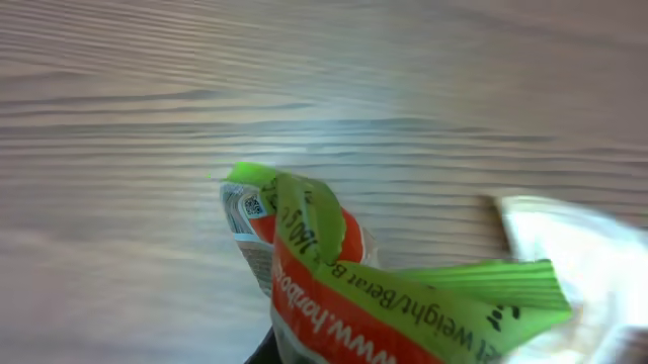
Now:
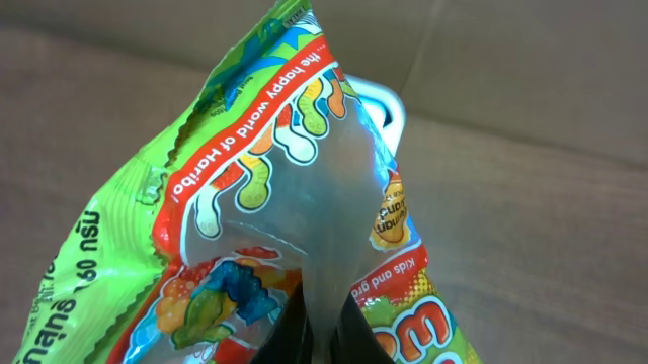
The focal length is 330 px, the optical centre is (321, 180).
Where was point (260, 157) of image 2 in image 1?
moved
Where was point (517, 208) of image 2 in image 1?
out of view
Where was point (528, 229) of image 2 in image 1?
out of view
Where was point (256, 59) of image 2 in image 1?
moved
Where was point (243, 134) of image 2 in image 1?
moved
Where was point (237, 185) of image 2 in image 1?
moved
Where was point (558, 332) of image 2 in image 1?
[471, 27]
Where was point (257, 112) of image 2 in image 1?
moved
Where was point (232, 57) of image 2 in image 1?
moved
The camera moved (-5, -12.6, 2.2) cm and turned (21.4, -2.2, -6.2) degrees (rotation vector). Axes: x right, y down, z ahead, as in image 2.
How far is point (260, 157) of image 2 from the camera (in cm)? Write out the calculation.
In image 1: it moved, so can't triangulate
Depth by eye ≈ 8.1 cm
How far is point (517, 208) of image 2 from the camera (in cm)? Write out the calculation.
In image 1: out of view, so can't triangulate
Depth by eye ≈ 29.5 cm
